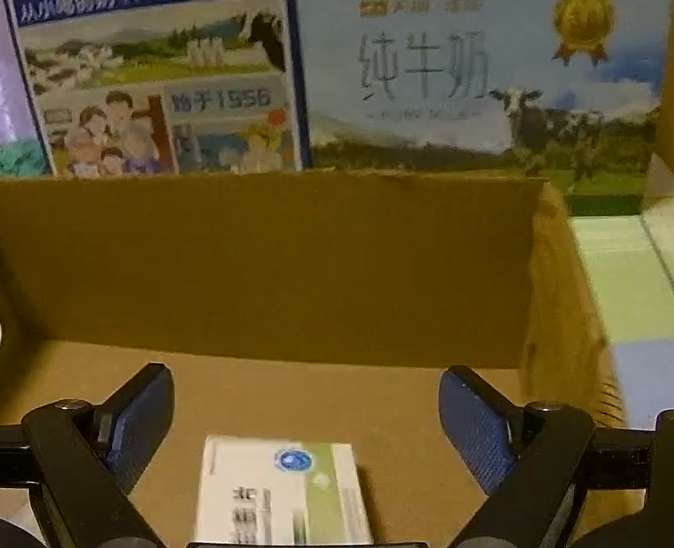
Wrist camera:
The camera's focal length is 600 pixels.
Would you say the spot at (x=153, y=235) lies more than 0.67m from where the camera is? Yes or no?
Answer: no
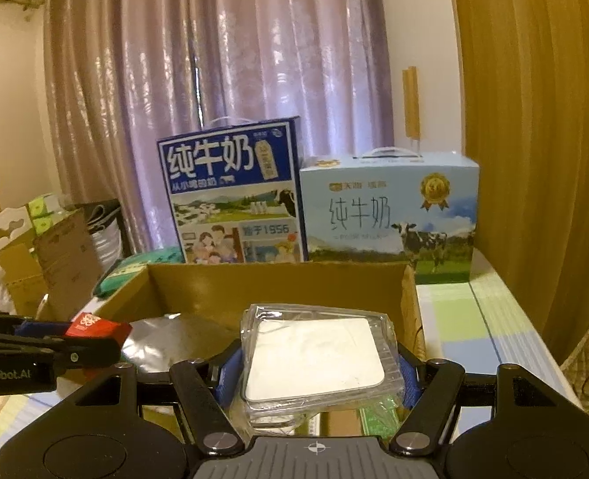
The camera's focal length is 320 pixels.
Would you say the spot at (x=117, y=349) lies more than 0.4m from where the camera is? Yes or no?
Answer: no
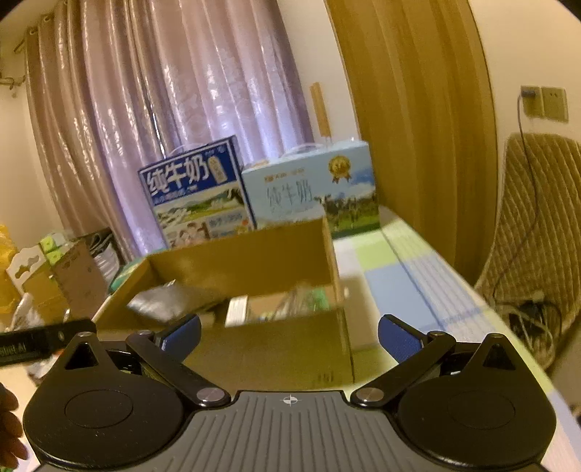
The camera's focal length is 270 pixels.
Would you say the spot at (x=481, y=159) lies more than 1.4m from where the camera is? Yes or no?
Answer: no
